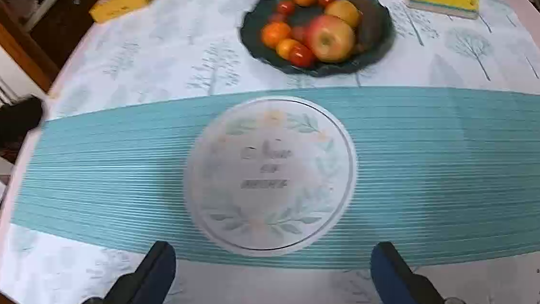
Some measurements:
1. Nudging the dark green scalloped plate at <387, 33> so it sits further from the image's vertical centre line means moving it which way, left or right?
right
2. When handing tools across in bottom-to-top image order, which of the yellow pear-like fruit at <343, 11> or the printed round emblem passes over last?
the yellow pear-like fruit
